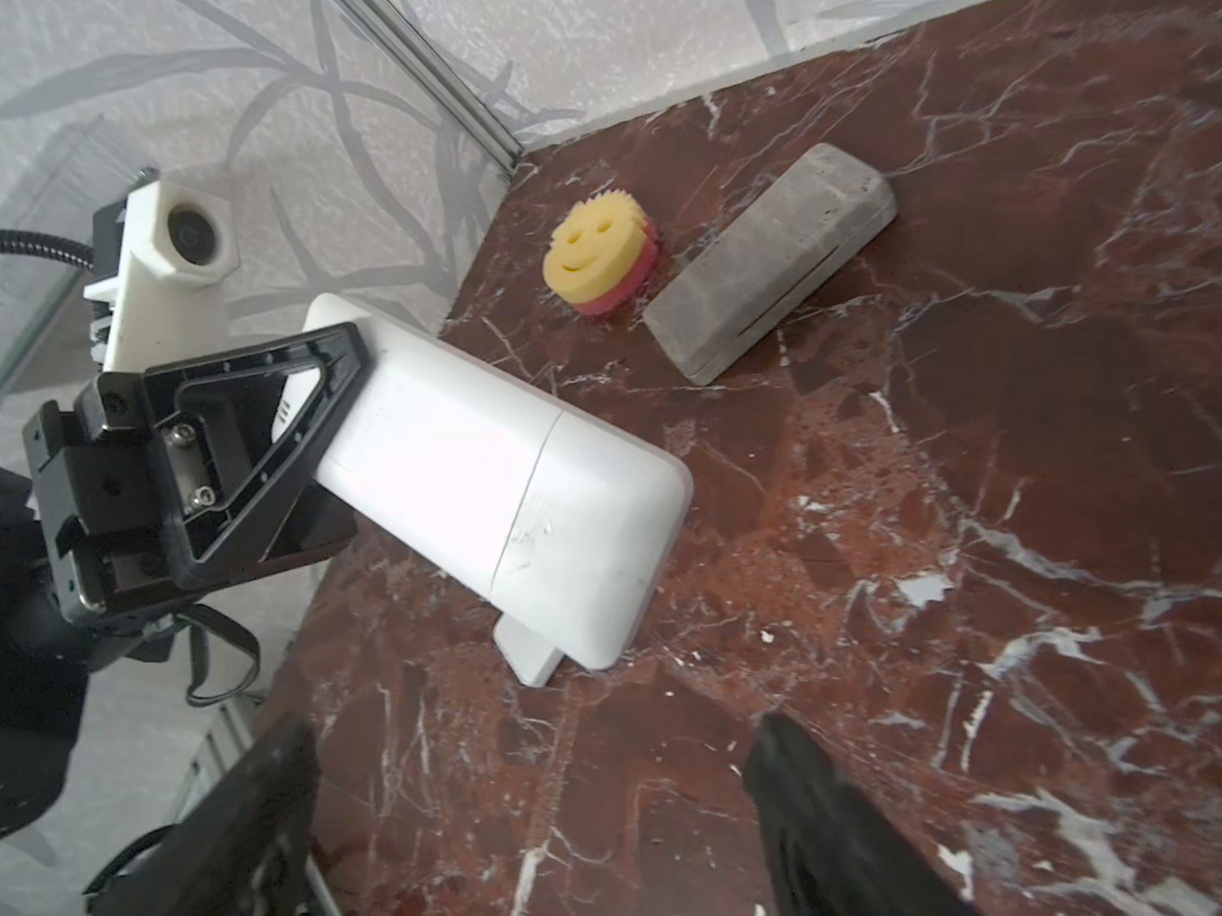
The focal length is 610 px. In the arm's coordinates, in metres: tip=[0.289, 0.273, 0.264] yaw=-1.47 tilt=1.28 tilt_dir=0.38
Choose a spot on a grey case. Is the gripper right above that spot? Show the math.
Grey case: pixel (773, 270)
Going straight down, the gripper lands at: (950, 855)
Error right in the picture ≈ 0.026 m (measured in the arm's xy plane; from this camera angle, the point appears left of the landing spot)
Error up in the picture ≈ 0.279 m
Picture right, in the arm's axes = (cos(yaw), sin(yaw)) = (cos(-1.47), sin(-1.47)) = (0.101, -0.995)
Picture up, in the arm's axes = (-sin(yaw), cos(yaw)) = (0.995, 0.101)
Move = error right × picture right + error up × picture up = 0.026 × (0.101, -0.995) + 0.279 × (0.995, 0.101) = (0.280, 0.002) m
Goal = tip + move = (0.289, 0.273) + (0.280, 0.002) = (0.569, 0.275) m
Length of the move = √(0.280² + 0.002²) = 0.280 m
Lined up (within 0.02 m)? 0.280 ≥ 0.02, so no
